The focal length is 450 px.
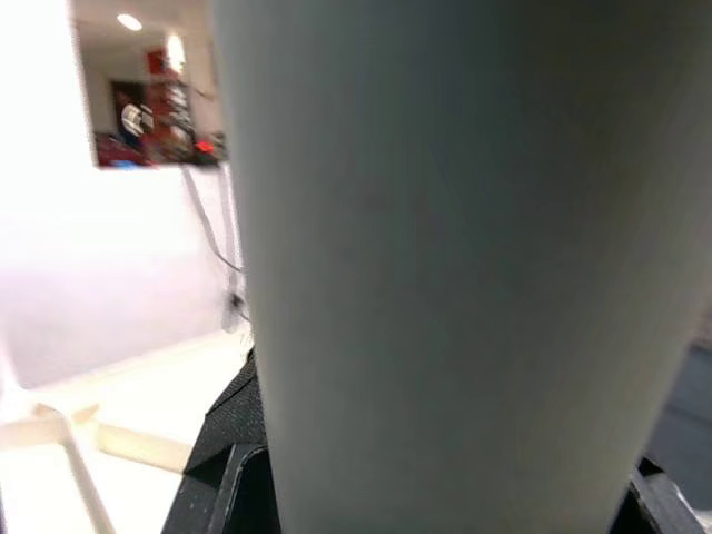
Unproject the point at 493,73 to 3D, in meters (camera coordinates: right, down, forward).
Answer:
(0.010, -0.014, 0.034)

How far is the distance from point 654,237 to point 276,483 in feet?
0.182

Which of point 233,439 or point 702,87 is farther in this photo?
point 233,439

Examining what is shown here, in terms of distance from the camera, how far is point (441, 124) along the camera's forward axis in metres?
0.036

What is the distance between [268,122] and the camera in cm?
4.1

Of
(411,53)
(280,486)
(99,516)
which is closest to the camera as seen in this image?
(411,53)

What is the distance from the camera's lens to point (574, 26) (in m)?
0.032

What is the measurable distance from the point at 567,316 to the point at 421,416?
1.8cm

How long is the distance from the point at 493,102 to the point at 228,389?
6.2cm

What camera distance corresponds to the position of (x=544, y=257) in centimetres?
3.9

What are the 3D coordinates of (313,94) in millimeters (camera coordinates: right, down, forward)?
(-4, -14, 37)

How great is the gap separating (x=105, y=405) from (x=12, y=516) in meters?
0.112

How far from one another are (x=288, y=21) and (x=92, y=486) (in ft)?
1.265

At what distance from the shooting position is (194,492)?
2.37 inches

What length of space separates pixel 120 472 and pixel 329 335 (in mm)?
370

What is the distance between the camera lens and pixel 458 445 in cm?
4.9

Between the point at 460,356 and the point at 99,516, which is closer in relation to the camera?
the point at 460,356

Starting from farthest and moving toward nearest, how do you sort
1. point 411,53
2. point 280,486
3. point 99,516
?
1. point 99,516
2. point 280,486
3. point 411,53

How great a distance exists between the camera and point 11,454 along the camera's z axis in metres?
0.347

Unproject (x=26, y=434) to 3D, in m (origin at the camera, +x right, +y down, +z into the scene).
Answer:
(-0.272, 0.139, 0.365)

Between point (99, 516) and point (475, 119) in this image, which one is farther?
point (99, 516)

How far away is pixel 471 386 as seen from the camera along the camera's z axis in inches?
1.78

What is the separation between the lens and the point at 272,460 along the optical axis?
0.203 ft
